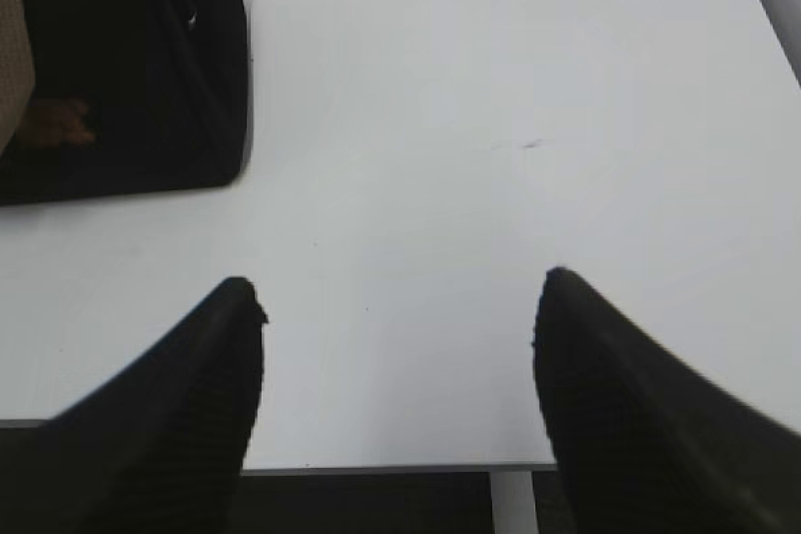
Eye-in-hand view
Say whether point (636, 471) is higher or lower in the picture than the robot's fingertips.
Lower.
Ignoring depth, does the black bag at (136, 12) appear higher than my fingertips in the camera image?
Yes.
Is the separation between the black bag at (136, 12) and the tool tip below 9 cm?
No.
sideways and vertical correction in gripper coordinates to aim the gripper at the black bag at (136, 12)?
Left by 11.0 cm / up by 2.4 cm.
